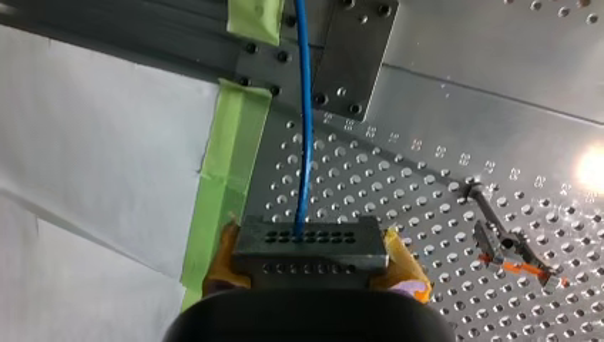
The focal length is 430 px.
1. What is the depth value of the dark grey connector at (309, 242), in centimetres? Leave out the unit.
12.1
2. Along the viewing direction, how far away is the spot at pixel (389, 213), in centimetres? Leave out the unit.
38.2
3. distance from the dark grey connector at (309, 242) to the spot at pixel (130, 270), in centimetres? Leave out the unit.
40.0
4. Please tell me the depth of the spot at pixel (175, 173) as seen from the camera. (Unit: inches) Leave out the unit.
16.7
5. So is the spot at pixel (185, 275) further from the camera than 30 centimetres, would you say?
Yes.
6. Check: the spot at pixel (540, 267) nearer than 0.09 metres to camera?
No.
